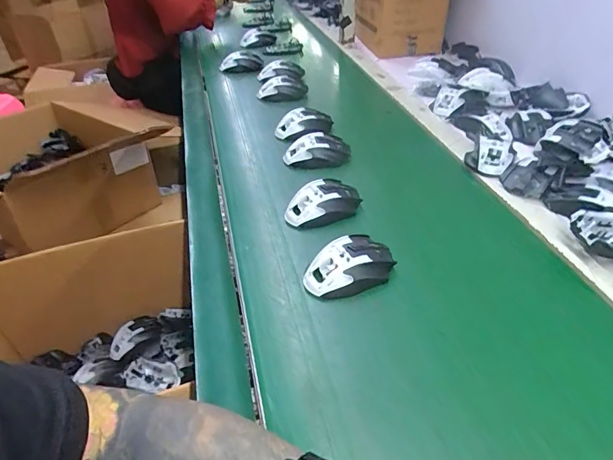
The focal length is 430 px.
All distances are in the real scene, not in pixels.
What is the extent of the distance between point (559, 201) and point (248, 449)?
0.539 metres

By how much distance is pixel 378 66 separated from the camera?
45.92 inches

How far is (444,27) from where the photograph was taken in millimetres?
1210

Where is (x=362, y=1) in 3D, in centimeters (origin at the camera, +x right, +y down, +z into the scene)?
(16.0, -65.9, 123.3)

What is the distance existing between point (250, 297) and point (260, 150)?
1.263 feet

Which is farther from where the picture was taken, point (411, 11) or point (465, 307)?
point (411, 11)

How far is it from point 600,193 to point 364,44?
83.6 centimetres

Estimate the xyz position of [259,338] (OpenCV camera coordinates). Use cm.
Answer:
(-5.1, 11.7, 46.1)

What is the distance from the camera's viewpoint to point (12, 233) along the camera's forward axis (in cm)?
104.5

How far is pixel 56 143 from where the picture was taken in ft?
4.440

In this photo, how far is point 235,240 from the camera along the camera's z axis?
607 mm

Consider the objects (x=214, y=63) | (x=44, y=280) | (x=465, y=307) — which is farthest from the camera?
(x=214, y=63)

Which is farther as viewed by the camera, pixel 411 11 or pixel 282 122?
pixel 411 11

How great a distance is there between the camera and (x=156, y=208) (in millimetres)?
1210

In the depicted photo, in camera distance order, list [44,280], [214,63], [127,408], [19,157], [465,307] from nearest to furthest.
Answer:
[127,408] → [44,280] → [465,307] → [214,63] → [19,157]

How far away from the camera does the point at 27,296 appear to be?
819mm

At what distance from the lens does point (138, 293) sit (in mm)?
907

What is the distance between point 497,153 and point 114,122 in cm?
105.6

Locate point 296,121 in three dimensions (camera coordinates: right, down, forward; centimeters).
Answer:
(-2.0, -20.8, 82.0)

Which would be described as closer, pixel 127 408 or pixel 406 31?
pixel 127 408

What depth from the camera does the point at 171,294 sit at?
94.1 cm

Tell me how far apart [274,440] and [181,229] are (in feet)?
1.947

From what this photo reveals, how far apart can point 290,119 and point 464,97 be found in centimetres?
36.3
